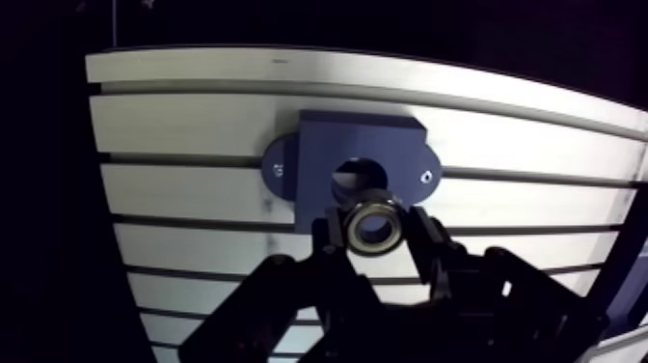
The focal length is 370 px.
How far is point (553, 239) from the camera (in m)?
0.284
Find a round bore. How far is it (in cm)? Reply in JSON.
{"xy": [360, 176], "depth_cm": 23.8}
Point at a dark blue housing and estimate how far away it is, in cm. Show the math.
Location: (318, 154)
Edges: (264, 183), (426, 138)
Size in the image = √((426 - 264)² + (183 - 138)²) = 168 px
True size ≈ 10.4 cm
Depth = focal length · true size / size in the image = 370 · 10.4 / 168 = 22.9 cm
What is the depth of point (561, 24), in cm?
20.1
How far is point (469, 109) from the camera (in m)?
0.233
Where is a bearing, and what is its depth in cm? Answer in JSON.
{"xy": [373, 226], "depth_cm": 18.2}
